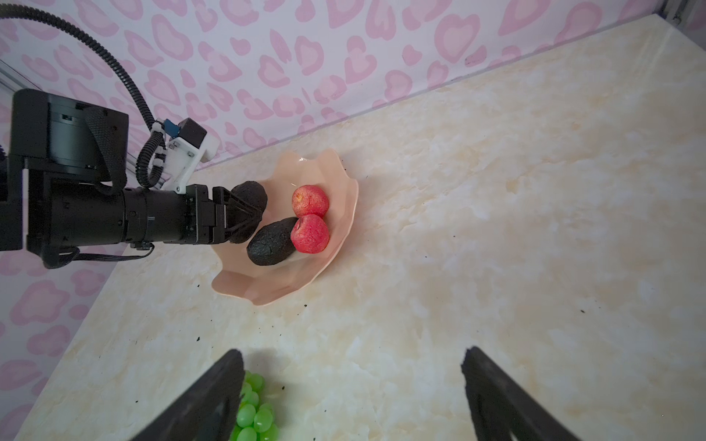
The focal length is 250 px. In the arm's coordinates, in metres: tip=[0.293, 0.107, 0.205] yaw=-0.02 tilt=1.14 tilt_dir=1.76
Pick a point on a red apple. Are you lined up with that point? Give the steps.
Red apple: pixel (310, 232)
Where the gripper would land if lowered vertically: (431, 391)
Error right in the picture ≈ -0.117 m
Error up in the picture ≈ 0.171 m
Picture right, in the arm's axes = (cos(yaw), sin(yaw)) = (cos(-0.02), sin(-0.02)) = (1.000, -0.020)
Picture up, in the arm's axes = (-sin(yaw), cos(yaw)) = (0.020, 1.000)
Move = error right * picture right + error up * picture up = -0.117 * (1.000, -0.020) + 0.171 * (0.020, 1.000) = (-0.114, 0.173) m
Target = tip + move = (0.293, 0.107) + (-0.114, 0.173) = (0.179, 0.280) m
Distance to move = sqrt((-0.114)^2 + 0.173^2) = 0.207 m
Lined up (within 0.02 m)? 0.207 >= 0.02, so no
